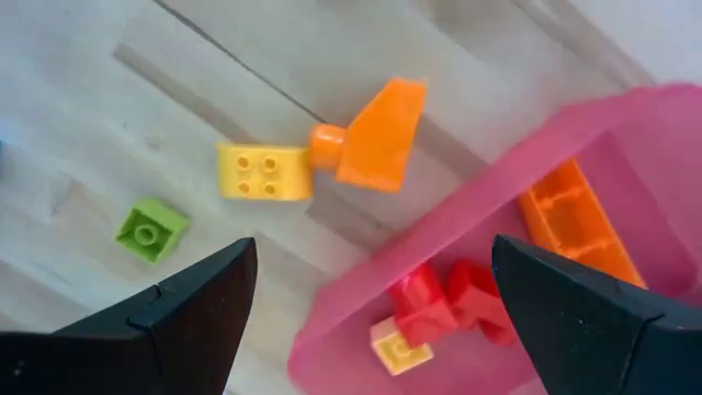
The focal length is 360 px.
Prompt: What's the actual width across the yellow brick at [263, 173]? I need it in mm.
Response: 33 mm

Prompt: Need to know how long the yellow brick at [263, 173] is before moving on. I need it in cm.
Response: 6 cm

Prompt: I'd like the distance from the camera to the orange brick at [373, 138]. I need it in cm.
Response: 20 cm

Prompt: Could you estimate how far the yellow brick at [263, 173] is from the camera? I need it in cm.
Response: 22 cm

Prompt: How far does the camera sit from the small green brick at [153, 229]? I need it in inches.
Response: 9 in

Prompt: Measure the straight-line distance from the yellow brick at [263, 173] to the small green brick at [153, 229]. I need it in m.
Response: 0.08 m

